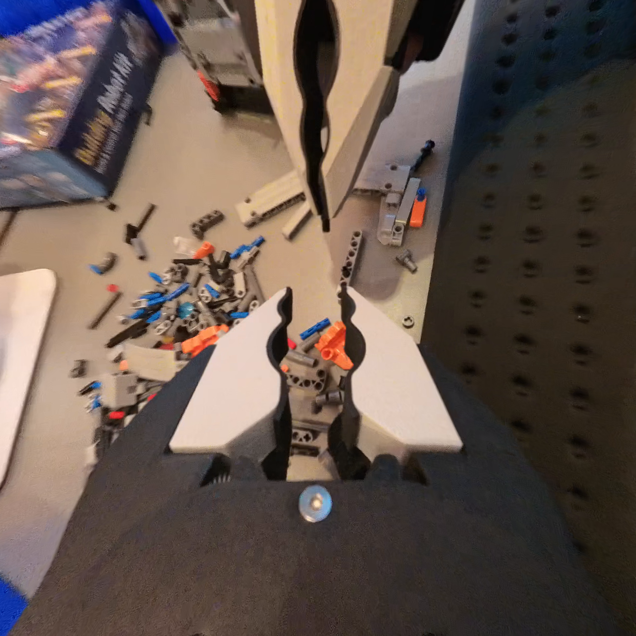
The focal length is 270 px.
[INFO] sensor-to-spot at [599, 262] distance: 140 millimetres
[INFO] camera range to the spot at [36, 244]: 314 millimetres
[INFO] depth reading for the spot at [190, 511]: 48 millimetres
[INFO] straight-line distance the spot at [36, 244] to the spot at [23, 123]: 123 millimetres
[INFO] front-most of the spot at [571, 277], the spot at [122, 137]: The spot at [571, 277]
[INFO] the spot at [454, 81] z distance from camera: 217 millimetres
